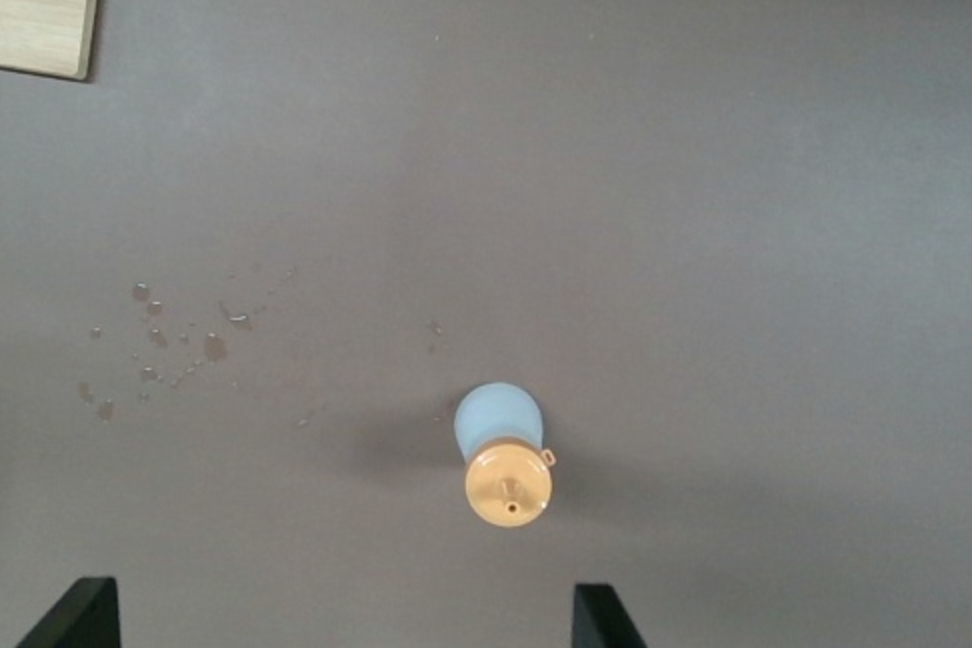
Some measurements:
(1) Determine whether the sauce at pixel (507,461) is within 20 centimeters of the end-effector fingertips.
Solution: No.
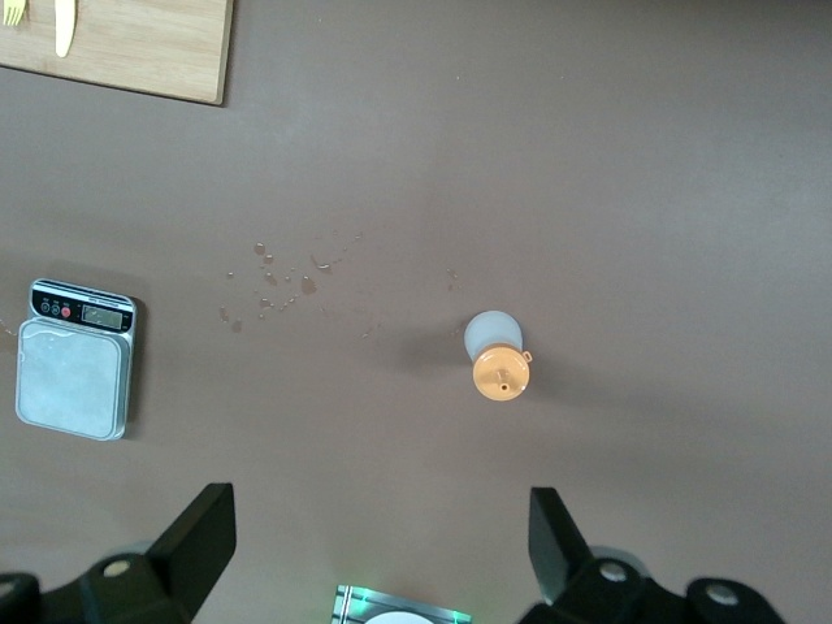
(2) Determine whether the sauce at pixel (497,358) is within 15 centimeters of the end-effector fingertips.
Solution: No.
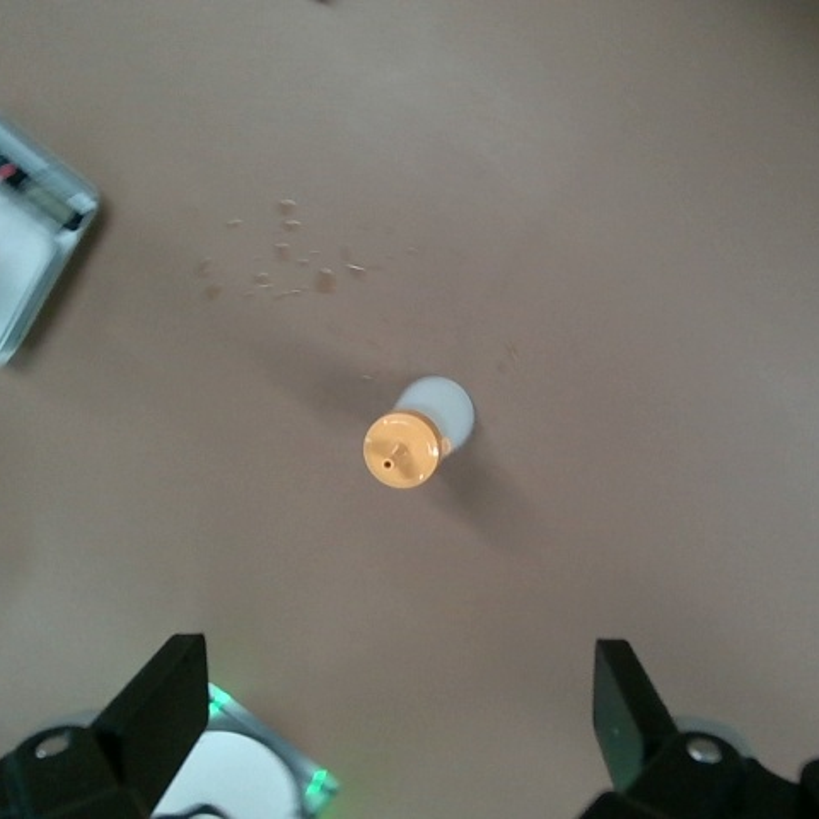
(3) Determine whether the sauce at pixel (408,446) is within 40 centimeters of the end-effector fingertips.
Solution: Yes.
